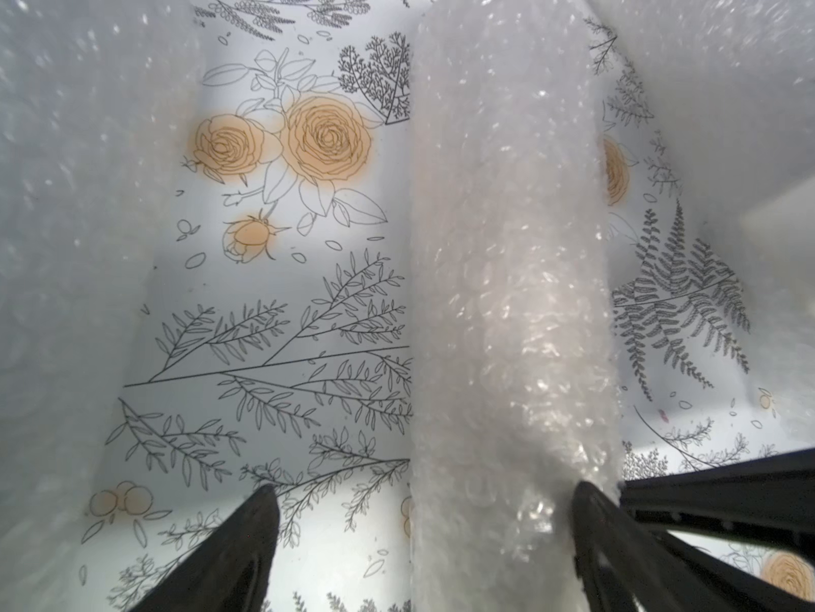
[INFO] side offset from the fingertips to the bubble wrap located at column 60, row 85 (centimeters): left: 9
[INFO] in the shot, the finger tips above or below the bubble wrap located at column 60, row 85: below
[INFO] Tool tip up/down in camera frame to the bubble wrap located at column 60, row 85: up
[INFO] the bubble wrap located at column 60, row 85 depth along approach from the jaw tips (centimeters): 3
